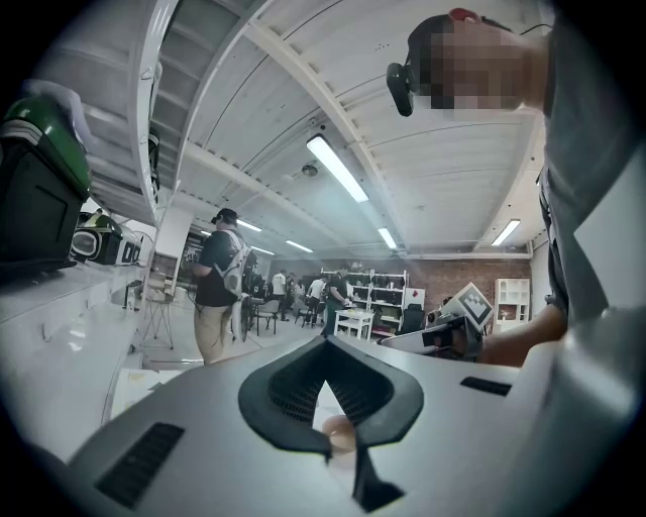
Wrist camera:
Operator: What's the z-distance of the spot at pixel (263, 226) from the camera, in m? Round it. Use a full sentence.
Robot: The spot at pixel (263, 226) lies at roughly 4.83 meters from the camera.
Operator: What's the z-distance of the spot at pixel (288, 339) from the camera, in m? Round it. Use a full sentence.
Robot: The spot at pixel (288, 339) lies at roughly 2.93 meters from the camera.
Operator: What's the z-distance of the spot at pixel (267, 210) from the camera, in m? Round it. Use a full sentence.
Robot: The spot at pixel (267, 210) lies at roughly 3.73 meters from the camera.
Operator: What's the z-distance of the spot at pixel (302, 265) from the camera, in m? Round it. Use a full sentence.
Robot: The spot at pixel (302, 265) lies at roughly 5.07 meters from the camera.
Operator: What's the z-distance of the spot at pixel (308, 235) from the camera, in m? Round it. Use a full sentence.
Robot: The spot at pixel (308, 235) lies at roughly 5.04 meters from the camera.
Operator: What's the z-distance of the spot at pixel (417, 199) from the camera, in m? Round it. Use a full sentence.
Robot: The spot at pixel (417, 199) lies at roughly 2.39 meters from the camera.
